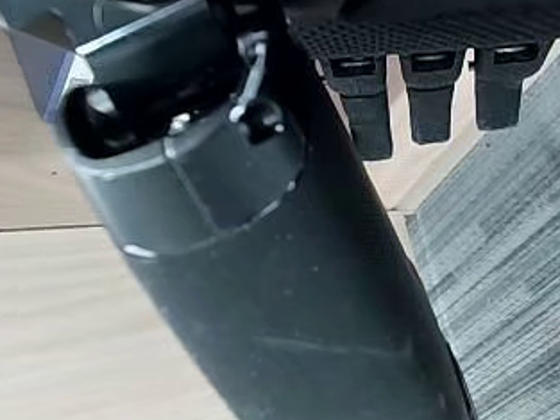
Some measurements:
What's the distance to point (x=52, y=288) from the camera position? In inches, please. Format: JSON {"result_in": 19}
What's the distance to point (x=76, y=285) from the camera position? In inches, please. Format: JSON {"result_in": 19}
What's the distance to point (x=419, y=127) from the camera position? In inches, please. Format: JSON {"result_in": 8}
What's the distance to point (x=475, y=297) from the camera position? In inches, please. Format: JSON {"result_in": 30}
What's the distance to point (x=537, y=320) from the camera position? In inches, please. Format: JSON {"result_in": 27}
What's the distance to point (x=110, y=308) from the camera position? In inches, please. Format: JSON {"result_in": 19}
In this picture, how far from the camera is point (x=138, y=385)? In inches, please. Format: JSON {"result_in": 19}
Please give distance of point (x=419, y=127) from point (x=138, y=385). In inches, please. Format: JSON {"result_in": 15}
